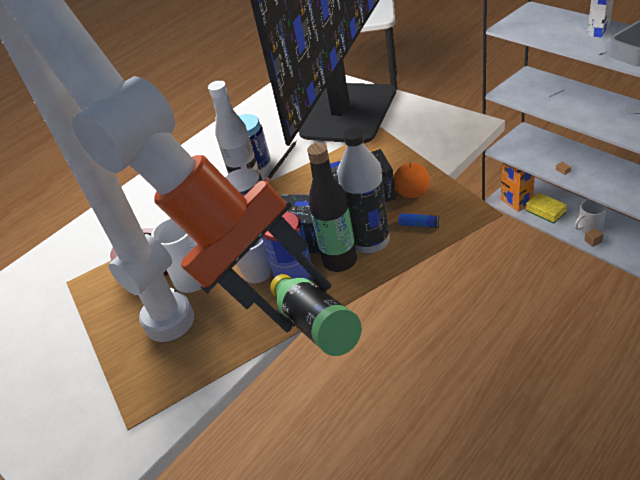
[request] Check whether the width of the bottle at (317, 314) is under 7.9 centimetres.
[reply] yep
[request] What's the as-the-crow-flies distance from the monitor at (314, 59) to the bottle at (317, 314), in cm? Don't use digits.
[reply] sixty-eight centimetres
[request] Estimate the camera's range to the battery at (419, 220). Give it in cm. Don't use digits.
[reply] one hundred eleven centimetres
